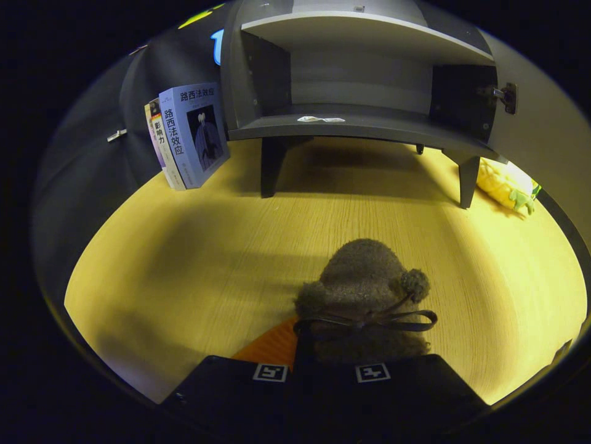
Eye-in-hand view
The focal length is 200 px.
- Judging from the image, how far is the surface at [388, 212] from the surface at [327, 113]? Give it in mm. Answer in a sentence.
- Measured point to point, the surface at [388, 212] and the surface at [327, 113] are 181 millimetres apart.
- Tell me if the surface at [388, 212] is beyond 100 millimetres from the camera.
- Yes.
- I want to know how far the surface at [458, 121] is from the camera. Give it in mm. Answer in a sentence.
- The surface at [458, 121] sits 227 millimetres from the camera.
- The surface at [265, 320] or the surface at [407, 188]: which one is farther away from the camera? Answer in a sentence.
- Between the surface at [265, 320] and the surface at [407, 188], the more distant from the lens is the surface at [407, 188].
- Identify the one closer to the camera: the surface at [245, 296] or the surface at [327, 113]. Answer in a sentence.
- The surface at [245, 296] and the surface at [327, 113] differ in depth, and the closer of them is the surface at [245, 296].
